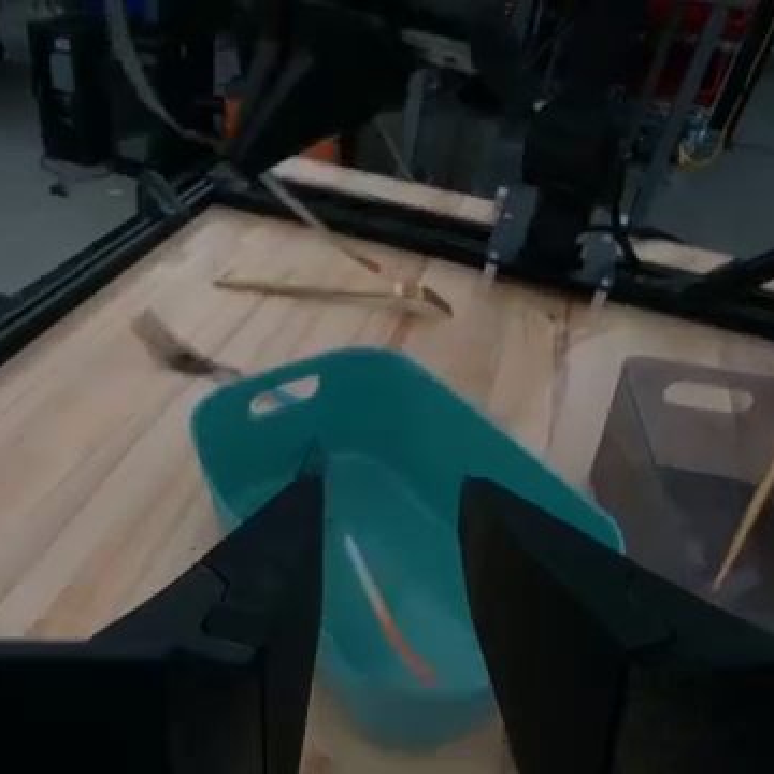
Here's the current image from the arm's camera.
In image coordinates, the wooden stick at x=760, y=497 lies on the following side of the gripper: right.
On the horizontal axis of the image, the teal tray at x=403, y=437 is positioned relative to the gripper on the right.
